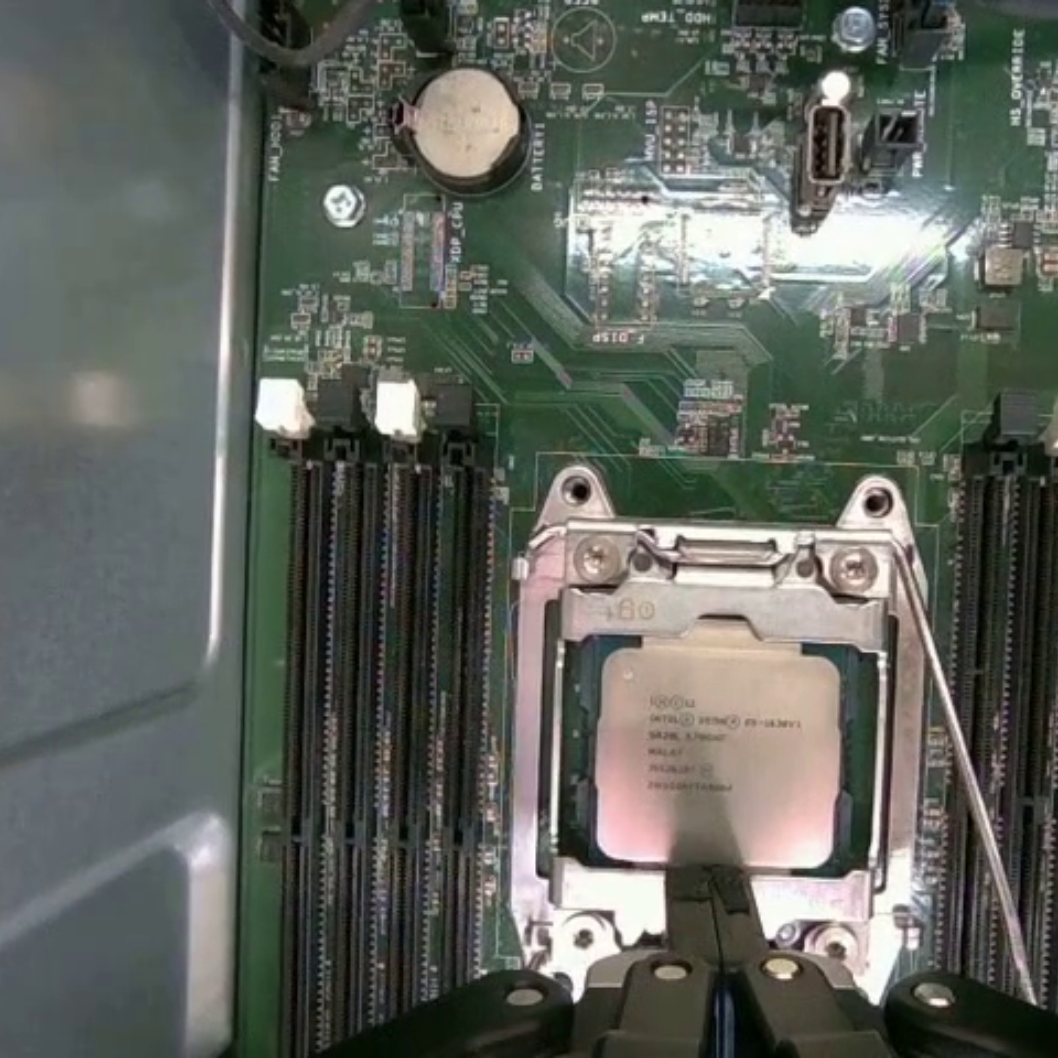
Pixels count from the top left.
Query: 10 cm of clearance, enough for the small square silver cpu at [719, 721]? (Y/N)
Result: Y.
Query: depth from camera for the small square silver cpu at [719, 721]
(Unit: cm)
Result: Estimated at 15.5 cm.
